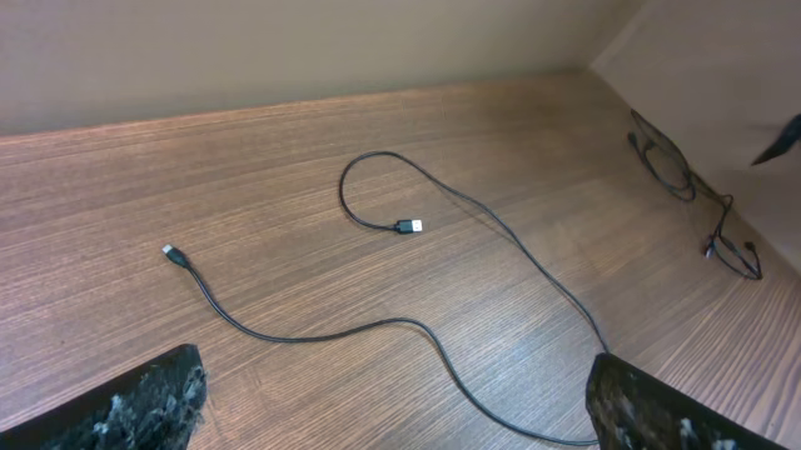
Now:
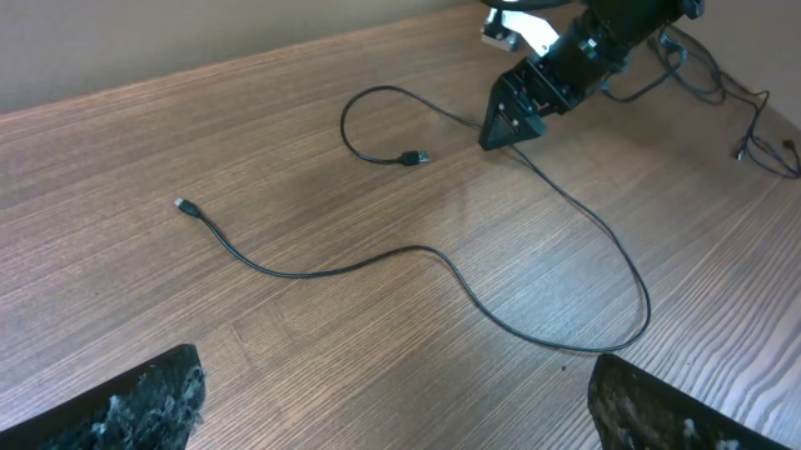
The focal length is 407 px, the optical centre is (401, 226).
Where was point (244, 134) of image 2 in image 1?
[243, 185]
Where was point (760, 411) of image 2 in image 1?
out of view
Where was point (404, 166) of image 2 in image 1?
[398, 234]
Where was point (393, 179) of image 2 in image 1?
[386, 246]
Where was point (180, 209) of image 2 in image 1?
[168, 256]
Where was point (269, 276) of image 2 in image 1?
[251, 338]
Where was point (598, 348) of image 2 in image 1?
[575, 440]
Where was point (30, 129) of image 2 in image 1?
[22, 156]
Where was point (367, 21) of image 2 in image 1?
[374, 87]
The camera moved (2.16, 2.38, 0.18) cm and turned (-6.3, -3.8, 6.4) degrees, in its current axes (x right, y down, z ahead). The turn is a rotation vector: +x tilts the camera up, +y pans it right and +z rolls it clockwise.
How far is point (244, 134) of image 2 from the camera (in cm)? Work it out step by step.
Match in image 1: (243, 185)
Lens distortion: small
Without the rotation = (243, 185) rotated by (6.3, 3.8, -6.4) degrees = (265, 157)
Shift in y = 157 − 134 = 23 px
Pixels from centre = 157 − 226 = -69 px
Depth = (focal length × move down − pixels from centre × move ahead) ÷ shift = (407 × 2.38 − (-69) × 0.18) ÷ 23 = (968.66 − (-12.42)) ÷ 23 = 981.08 ÷ 23 = 42.7 cm
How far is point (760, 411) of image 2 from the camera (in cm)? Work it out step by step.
Match in image 1: out of view, so can't triangulate
Depth ≈ 41.1 cm
